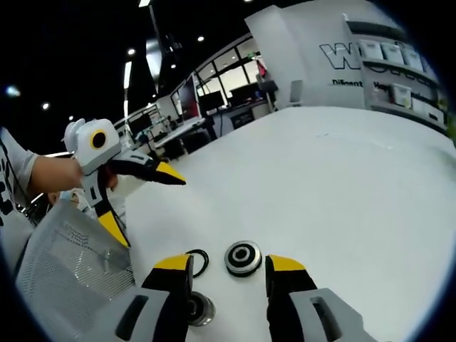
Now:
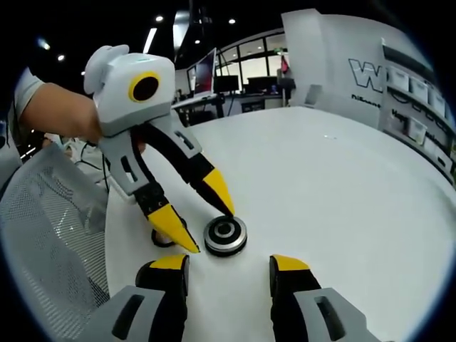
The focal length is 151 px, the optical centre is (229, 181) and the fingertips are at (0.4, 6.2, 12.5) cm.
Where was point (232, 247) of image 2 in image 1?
[250, 268]
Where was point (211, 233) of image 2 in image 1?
[230, 258]
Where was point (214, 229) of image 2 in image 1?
[232, 254]
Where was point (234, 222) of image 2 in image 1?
[248, 246]
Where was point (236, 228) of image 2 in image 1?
[251, 250]
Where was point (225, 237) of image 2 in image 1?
[243, 261]
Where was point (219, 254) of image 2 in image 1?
[239, 275]
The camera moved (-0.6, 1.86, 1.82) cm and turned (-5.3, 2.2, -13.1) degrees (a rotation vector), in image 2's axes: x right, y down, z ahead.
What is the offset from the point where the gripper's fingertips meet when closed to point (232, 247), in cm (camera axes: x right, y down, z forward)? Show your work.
In image 1: (250, 268)
Lens distortion: too large to triangulate
Estimated depth ≈ 12.6 cm
Right of the camera ≈ 0.2 cm
Down from the camera ≈ 6.0 cm
From the fingertips = (right, down, depth) − fingertips = (0.2, 6.0, 12.6) − (0.4, 6.2, 12.5) = (-0.2, -0.2, 0.1) cm
Between the fingers? yes
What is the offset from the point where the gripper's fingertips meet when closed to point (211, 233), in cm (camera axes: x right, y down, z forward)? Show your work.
In image 1: (230, 258)
Lens distortion: small
Corrected for the turn = (230, 258) rotated by (5.3, -2.2, 13.1) degrees = (209, 239)
Disparity in y = 239 − 233 = 6 px, too small to triangulate
Estimated depth ≈ 14.0 cm
Right of the camera ≈ -1.8 cm
Down from the camera ≈ 5.1 cm
From the fingertips = (right, down, depth) − fingertips = (-1.8, 5.1, 14.0) − (0.4, 6.2, 12.5) = (-2.2, -1.1, 1.5) cm
Between the fingers? maybe
